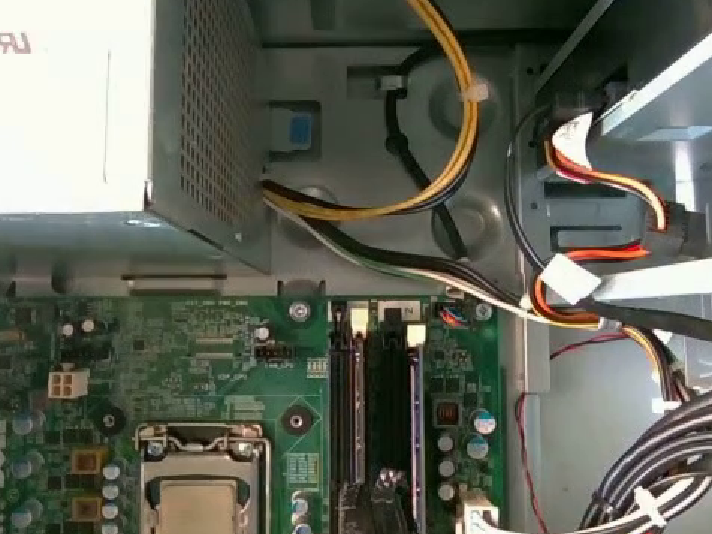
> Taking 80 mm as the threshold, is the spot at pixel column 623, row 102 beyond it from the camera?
Yes.
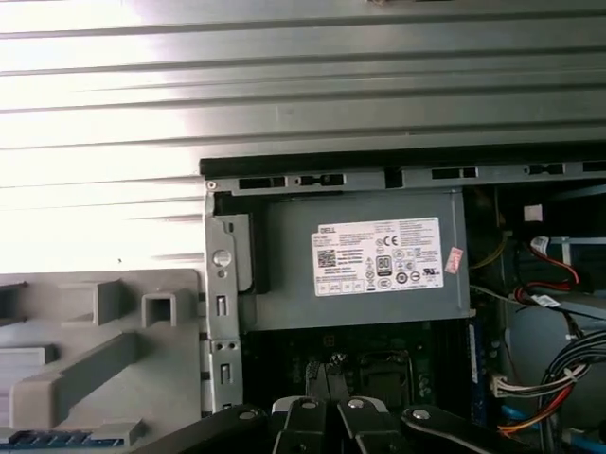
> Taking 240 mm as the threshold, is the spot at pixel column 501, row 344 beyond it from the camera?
Yes.
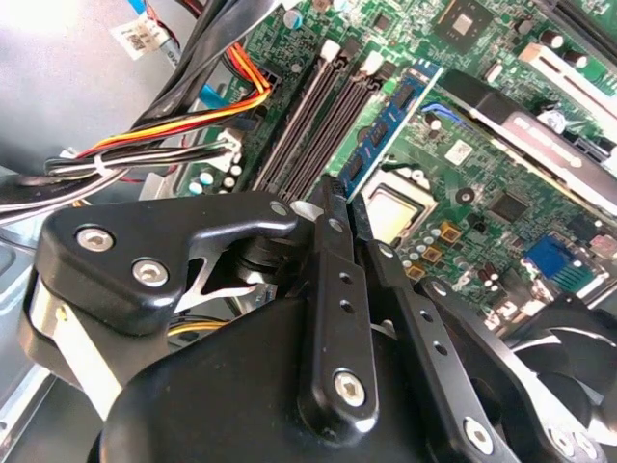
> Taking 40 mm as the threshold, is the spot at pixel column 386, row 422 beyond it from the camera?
Yes.
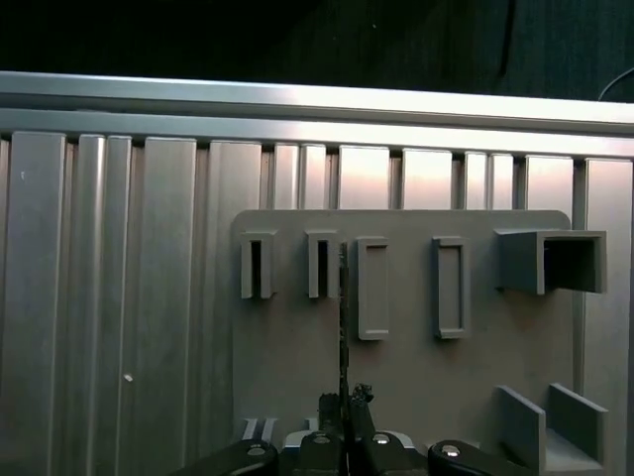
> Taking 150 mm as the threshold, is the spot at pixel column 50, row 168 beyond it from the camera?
Yes.
